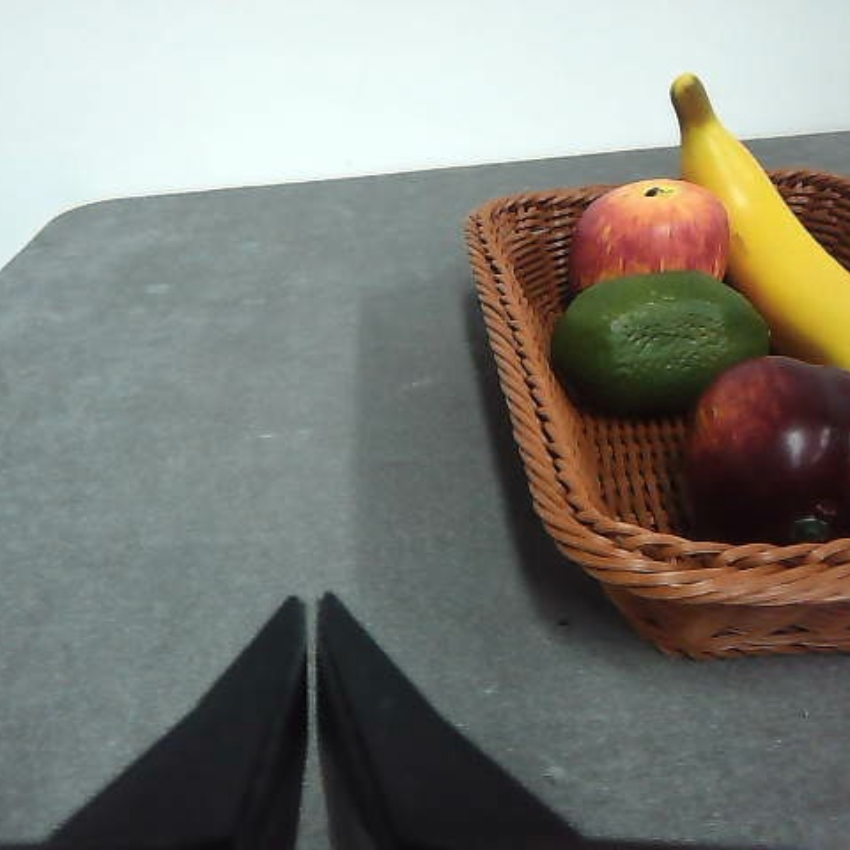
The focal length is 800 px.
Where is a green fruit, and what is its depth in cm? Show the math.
Position in the image: (640, 344)
Edge pixels: (660, 273), (660, 413)
Apparent size = 413 - 273 = 140 px
Real size ~ 5.6 cm
Distance = focal length * real size / apparent size = 800 * 5.6 / 140 = 32.0 cm
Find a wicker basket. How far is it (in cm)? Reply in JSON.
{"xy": [698, 597], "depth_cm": 19.6}
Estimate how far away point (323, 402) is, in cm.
39.2
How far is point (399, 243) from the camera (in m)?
0.561
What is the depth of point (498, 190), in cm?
63.7
